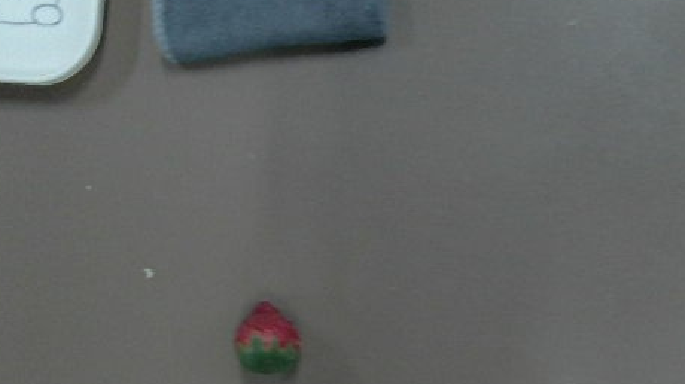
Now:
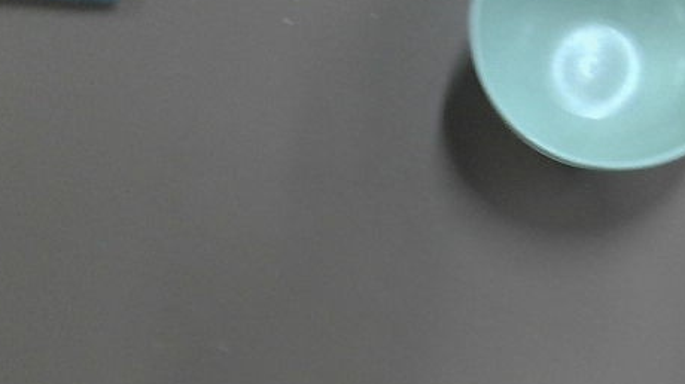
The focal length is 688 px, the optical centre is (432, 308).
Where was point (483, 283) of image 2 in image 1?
out of view
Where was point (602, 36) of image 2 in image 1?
out of view
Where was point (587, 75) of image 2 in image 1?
out of view
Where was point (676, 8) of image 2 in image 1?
out of view
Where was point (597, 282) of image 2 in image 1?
out of view
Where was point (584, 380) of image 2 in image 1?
out of view
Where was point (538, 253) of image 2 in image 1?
out of view
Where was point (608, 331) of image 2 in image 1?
out of view
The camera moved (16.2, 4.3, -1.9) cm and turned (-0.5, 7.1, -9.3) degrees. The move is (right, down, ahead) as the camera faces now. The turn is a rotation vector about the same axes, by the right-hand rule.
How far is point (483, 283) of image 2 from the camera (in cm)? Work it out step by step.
Match in image 1: out of view, so can't triangulate
Depth ~ 34.4 cm
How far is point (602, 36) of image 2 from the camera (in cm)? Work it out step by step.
Match in image 1: out of view, so can't triangulate
Depth ~ 33.9 cm
